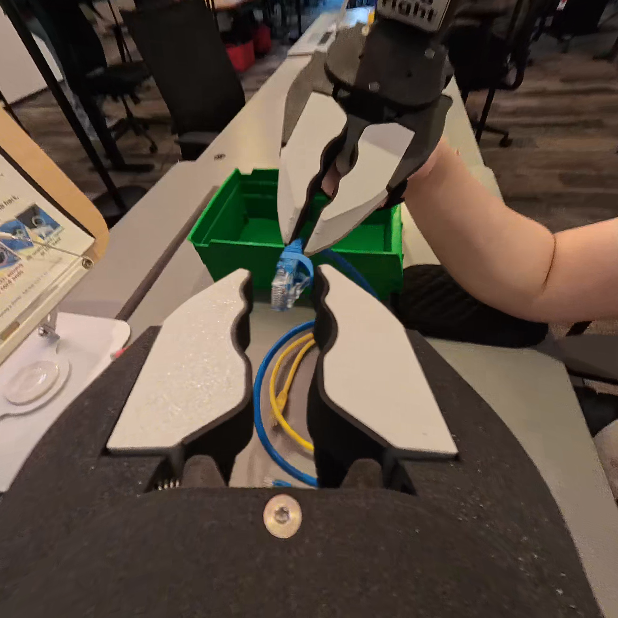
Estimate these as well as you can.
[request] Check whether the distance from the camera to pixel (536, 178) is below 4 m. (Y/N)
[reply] Y.
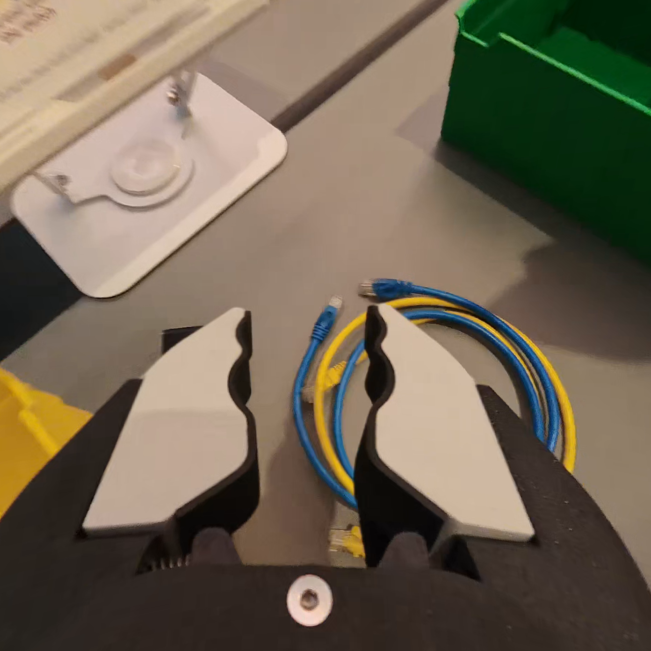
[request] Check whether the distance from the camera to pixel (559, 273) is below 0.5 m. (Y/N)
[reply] Y.
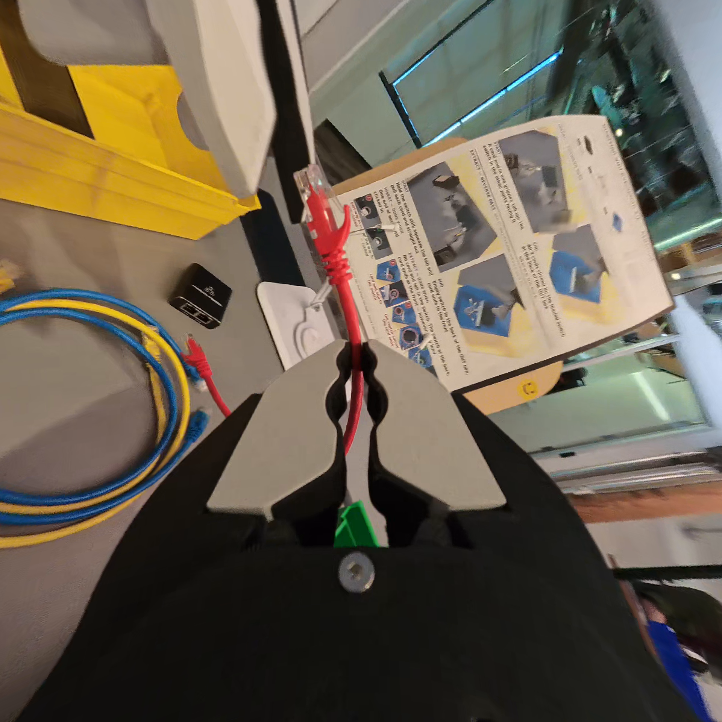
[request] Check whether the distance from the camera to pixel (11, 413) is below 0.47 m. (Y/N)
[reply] Y.
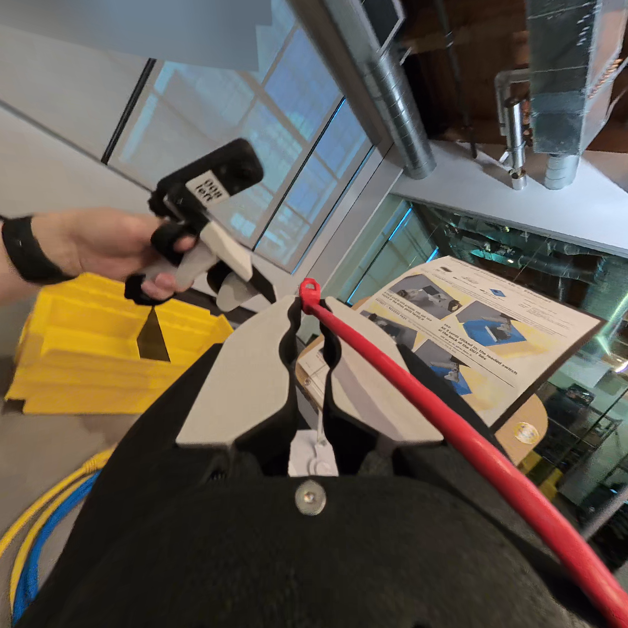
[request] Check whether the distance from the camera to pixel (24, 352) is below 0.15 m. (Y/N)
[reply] N.
